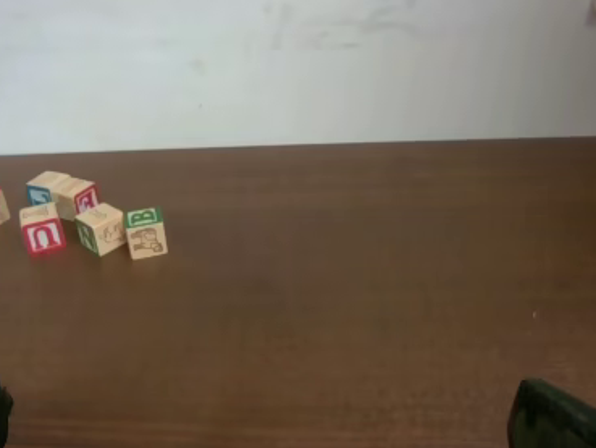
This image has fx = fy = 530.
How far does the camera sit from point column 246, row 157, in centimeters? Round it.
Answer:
Depth: 60 centimeters.
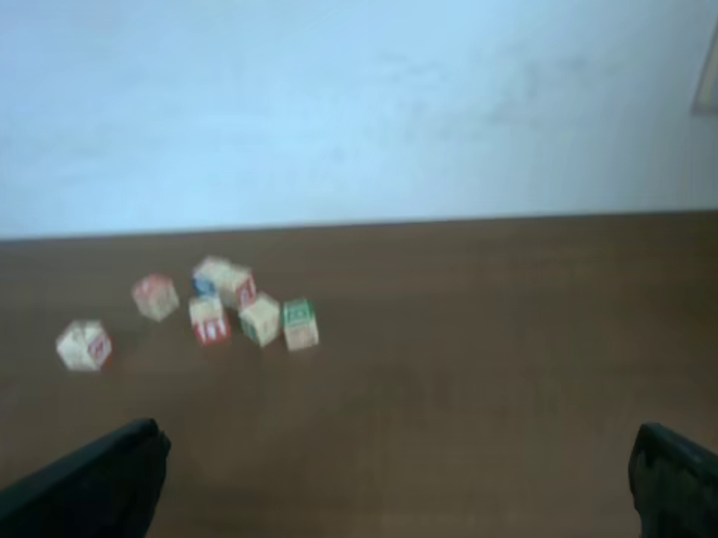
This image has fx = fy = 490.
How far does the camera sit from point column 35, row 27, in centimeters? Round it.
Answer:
Depth: 54 centimeters.
